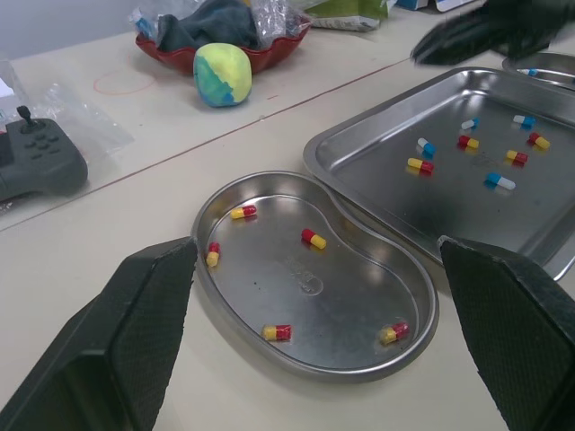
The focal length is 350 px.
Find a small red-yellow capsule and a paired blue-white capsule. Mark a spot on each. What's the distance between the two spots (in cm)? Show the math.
Small red-yellow capsule: at (212, 258), depth ~ 24.3 cm
Paired blue-white capsule: at (428, 147), depth ~ 33.7 cm
Difference in the image plane ~ 20.9 cm
Depth difference = 33.7 - 24.3 = 9.4 cm
Straight-line distance = sqrt(difference in the image plane**2 + depth difference**2) = sqrt(20.9**2 + 9.4**2) = 22.9 cm
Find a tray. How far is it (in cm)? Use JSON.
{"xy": [340, 292], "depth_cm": 22.9}
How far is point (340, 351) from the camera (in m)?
0.20
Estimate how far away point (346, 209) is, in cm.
25.9
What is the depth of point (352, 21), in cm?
56.0
